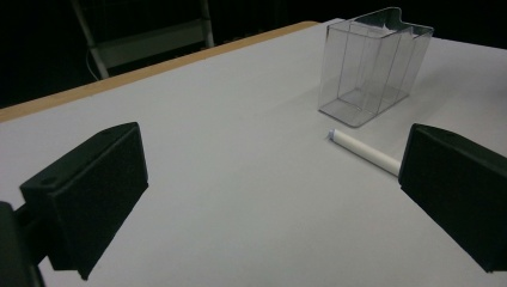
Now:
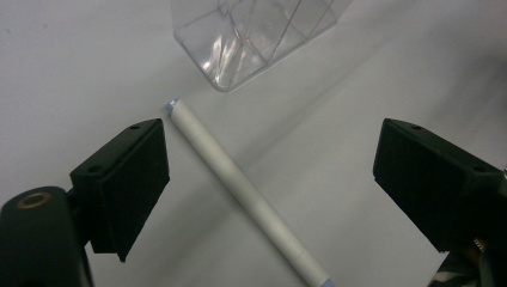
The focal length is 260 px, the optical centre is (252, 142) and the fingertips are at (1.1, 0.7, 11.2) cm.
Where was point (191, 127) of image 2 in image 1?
[348, 137]
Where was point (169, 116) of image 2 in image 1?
[330, 139]
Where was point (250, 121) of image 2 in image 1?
[379, 137]
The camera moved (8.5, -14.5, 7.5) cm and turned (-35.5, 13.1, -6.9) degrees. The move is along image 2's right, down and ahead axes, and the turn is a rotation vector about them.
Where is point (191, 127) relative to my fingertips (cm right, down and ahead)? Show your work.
In image 1: (348, 137)
Lens distortion: small
Without the rotation = (348, 137) rotated by (35.5, -13.1, 6.9) degrees = (307, -33)
Parallax in y = -33 - 127 = -160 px
Pixels from centre = -33 - 142 = -175 px
Depth = (focal length * move down - pixels from centre * move ahead) / parallax = (260 * (-14.5) - (-175) * 7.5) / (-160) = (-3770 - (-1312.5)) / (-160) = -2457.5 / (-160) = 15.4 cm
Right of the camera = (x - centre x) * depth / focal length = (191 - 252) * 15.4 / 260 = -3.6 cm
Down from the camera = (y - centre y) * depth / focal length = (127 - 142) * 15.4 / 260 = -0.9 cm
From the fingertips = (right, down, depth) - fingertips = (-3.6, -0.9, 15.4) - (1.1, 0.7, 11.2) = (-4.7, -1.6, 4.2) cm
Between the fingers? no
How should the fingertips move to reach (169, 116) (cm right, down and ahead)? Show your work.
In image 1: (330, 139)
Lens distortion: small
Without the rotation = (330, 139) rotated by (35.5, -13.1, 6.9) degrees = (287, -35)
Parallax in y = -35 - 116 = -151 px
Pixels from centre = -35 - 142 = -177 px
Depth = (focal length * move down - pixels from centre * move ahead) / parallax = (260 * (-14.5) - (-177) * 7.5) / (-151) = (-3770 - (-1327.5)) / (-151) = -2442.5 / (-151) = 16.2 cm
Right of the camera = (x - centre x) * depth / focal length = (169 - 252) * 16.2 / 260 = -5.2 cm
Down from the camera = (y - centre y) * depth / focal length = (116 - 142) * 16.2 / 260 = -1.6 cm
From the fingertips = (right, down, depth) - fingertips = (-5.2, -1.6, 16.2) - (1.1, 0.7, 11.2) = (-6.3, -2.3, 5.0) cm
Between the fingers? no
